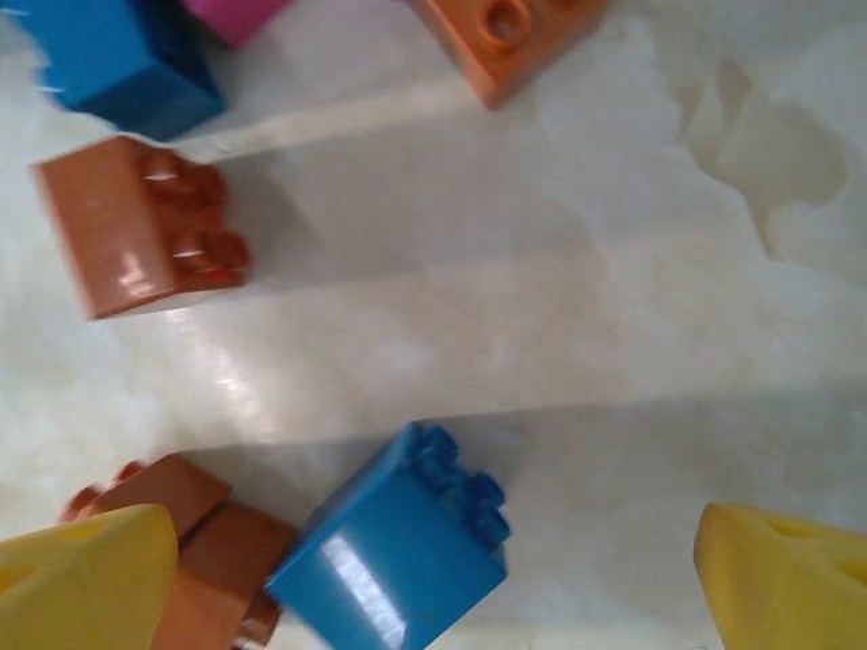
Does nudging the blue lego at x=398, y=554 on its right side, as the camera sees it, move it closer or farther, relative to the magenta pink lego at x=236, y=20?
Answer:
closer
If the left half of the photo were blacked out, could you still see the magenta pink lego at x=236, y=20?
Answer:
no
